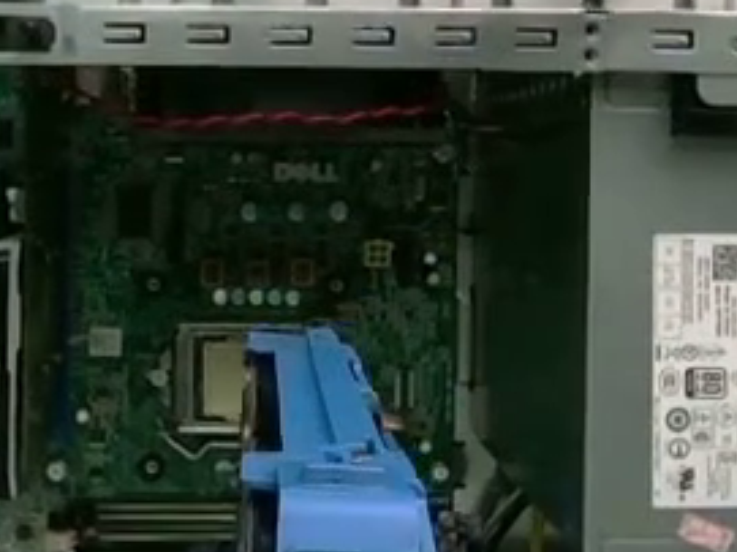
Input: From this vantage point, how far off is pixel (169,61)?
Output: 10.9 inches, roughly.
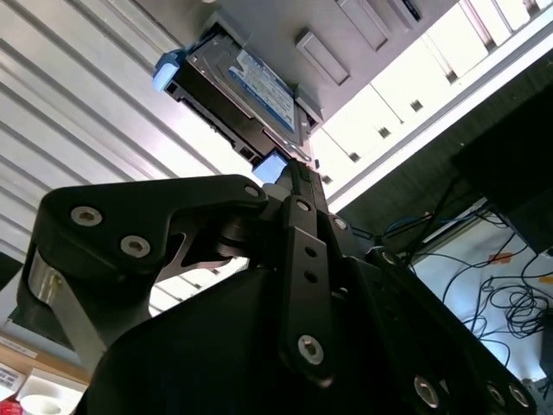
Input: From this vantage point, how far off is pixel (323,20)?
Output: 11.5 inches, roughly.
